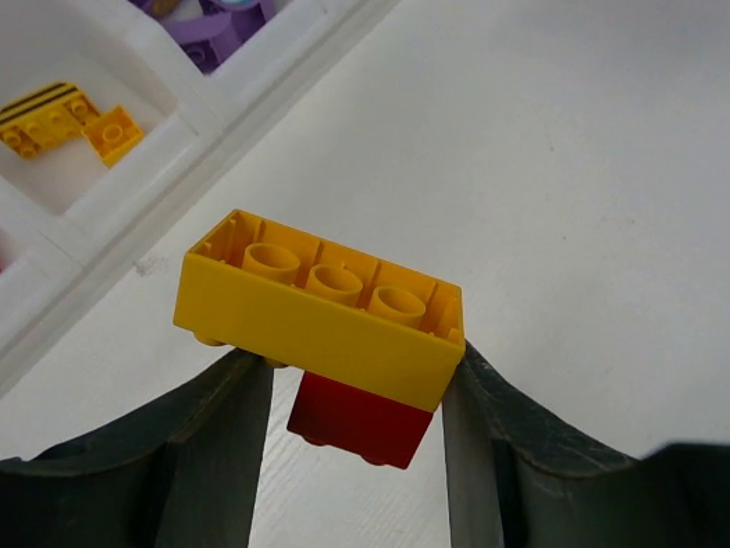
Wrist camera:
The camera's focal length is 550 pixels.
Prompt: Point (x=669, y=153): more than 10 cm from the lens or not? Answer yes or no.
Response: Yes.

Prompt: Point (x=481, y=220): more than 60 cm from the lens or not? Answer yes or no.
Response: No.

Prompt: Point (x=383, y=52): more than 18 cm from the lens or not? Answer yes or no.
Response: Yes.

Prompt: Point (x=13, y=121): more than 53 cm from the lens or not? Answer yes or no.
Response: No.

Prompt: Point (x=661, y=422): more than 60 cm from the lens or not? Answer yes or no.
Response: No.

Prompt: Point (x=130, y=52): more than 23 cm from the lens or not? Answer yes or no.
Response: Yes.

